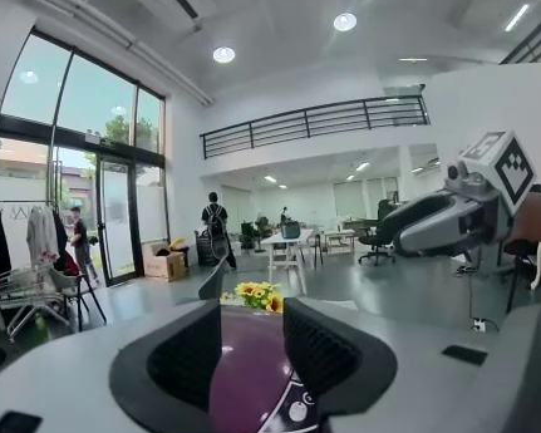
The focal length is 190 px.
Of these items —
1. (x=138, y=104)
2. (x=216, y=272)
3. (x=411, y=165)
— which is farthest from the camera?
(x=411, y=165)

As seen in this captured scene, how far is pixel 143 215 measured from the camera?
349.3 cm

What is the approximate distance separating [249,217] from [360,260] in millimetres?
4085

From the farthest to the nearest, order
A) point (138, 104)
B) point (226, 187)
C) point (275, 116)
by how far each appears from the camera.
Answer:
point (226, 187), point (275, 116), point (138, 104)

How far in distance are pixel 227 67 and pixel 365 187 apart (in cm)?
677.7

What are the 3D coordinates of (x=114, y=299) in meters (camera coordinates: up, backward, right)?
(-1.301, -2.193, -2.316)

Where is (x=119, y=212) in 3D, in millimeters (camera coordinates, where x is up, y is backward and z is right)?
(48, -2949, -2848)

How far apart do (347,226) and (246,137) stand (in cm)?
473.8

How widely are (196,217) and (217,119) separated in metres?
2.991

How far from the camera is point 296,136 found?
459.7cm

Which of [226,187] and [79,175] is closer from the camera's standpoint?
[79,175]

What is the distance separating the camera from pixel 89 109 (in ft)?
7.237

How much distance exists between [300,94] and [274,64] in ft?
4.016

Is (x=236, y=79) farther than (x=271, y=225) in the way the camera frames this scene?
No

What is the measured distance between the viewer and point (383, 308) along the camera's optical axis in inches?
74.17

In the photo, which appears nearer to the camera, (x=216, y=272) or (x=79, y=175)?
(x=216, y=272)

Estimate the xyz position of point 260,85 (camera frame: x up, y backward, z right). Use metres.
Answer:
(3.762, -4.759, -0.220)

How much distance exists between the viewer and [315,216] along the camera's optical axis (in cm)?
683.5

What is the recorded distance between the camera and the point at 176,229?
408.9 cm

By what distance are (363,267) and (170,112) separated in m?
5.577

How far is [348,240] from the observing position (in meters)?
5.089

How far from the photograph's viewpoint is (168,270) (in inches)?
123.49

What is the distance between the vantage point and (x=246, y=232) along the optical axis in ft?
21.005
